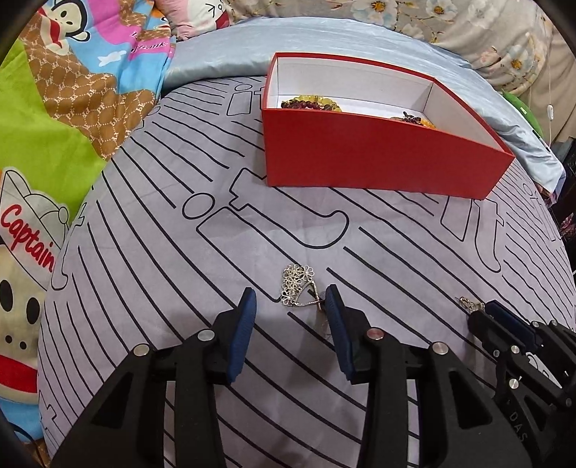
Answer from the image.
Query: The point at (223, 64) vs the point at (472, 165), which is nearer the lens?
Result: the point at (472, 165)
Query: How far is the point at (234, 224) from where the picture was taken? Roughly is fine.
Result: Its depth is about 15 cm.
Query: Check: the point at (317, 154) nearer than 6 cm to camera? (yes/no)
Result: No.
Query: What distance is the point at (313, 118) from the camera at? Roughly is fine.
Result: The camera is 12 cm from the point at (313, 118).
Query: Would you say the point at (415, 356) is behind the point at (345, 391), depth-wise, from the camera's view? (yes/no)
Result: No.
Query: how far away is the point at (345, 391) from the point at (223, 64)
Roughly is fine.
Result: It's about 43 cm.
